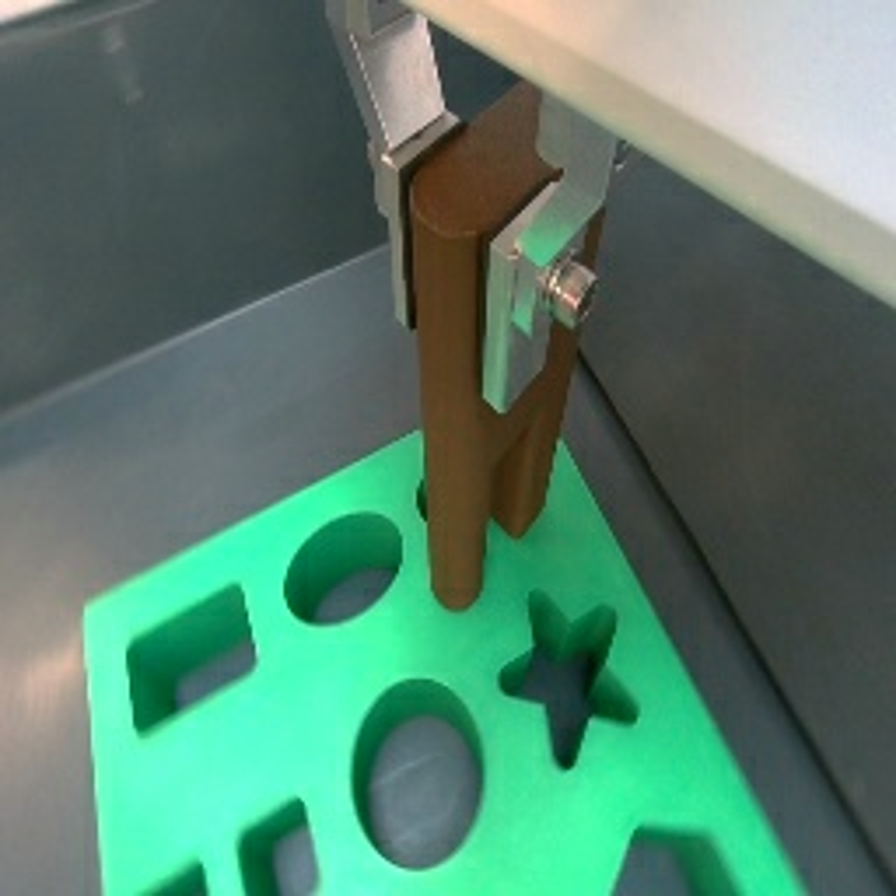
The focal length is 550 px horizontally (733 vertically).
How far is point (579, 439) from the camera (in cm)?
33.5
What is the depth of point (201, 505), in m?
0.323
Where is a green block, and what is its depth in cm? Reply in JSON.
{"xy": [197, 799], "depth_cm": 21.1}
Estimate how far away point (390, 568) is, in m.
0.297
